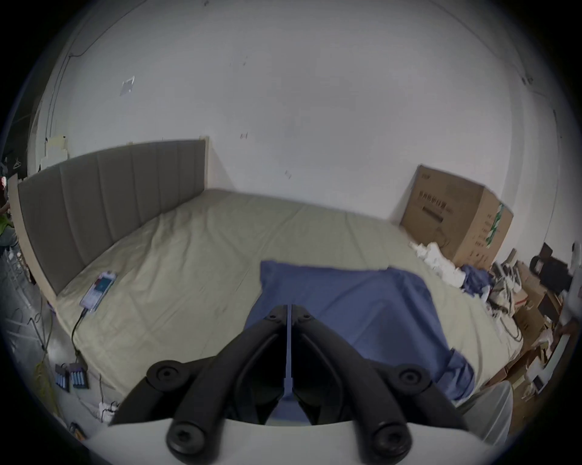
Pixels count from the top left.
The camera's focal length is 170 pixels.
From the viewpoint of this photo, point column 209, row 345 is 26.1 centimeters away.
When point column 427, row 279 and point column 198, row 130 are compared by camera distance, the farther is point column 198, row 130.
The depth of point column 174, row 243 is 51.7 centimeters.
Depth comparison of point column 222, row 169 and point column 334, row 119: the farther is point column 222, row 169.
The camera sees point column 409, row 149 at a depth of 94.2 centimeters.
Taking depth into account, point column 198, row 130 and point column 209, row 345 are 129.0 centimeters apart.
